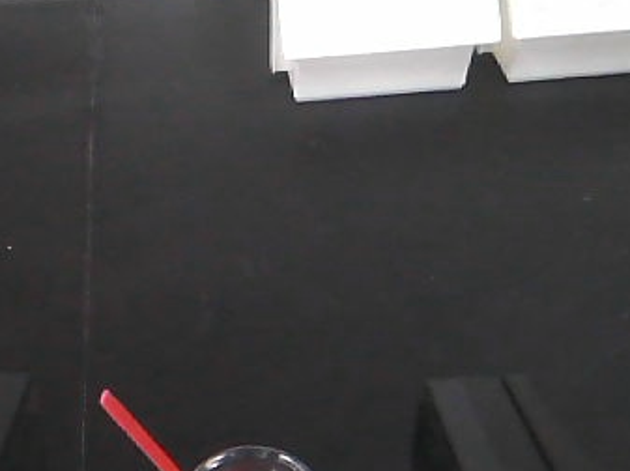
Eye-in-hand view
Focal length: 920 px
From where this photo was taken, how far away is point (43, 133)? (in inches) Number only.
25.8
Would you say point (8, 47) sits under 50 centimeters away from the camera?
No.
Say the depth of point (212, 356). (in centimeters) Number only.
51.1
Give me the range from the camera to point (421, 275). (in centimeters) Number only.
56.0
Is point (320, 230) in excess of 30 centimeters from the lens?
Yes.
